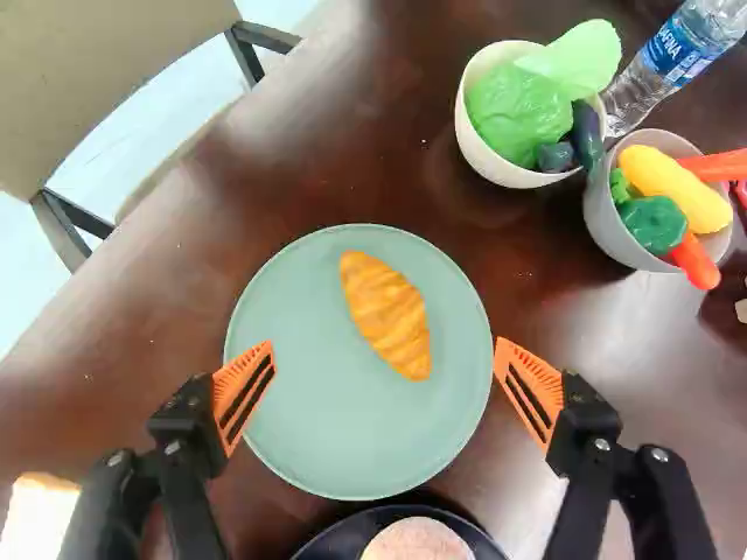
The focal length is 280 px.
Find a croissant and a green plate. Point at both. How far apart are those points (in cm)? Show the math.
Croissant: at (385, 303), depth ~ 25.5 cm
Green plate: at (348, 431), depth ~ 26.8 cm
Gap in the image plane ~ 12.9 cm
Depth gap = 26.8 - 25.5 = 1.3 cm
Total distance = sqrt(gap in the image plane**2 + depth gap**2) = sqrt(12.9**2 + 1.3**2) = 13.0 cm
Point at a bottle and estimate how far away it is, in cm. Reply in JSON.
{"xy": [628, 92], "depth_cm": 32.6}
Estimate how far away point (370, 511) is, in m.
0.247
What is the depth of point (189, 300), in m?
0.274
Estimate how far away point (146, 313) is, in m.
0.266
